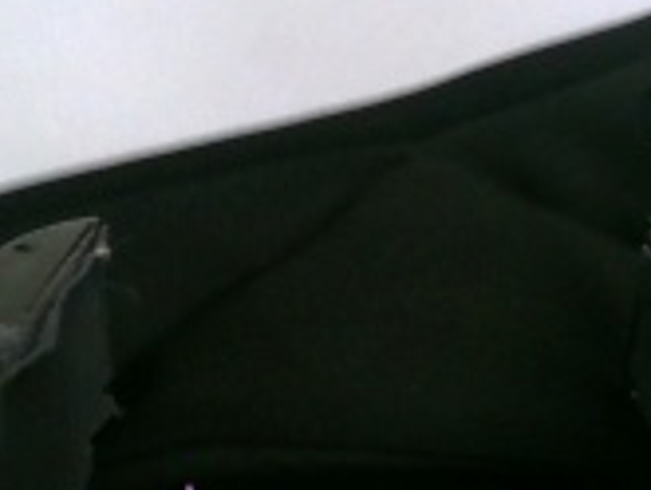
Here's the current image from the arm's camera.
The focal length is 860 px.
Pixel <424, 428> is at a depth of 4.0in.
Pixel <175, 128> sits 5.5in from the camera.
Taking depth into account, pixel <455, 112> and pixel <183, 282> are 2.0in apart.
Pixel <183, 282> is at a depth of 4.5in.
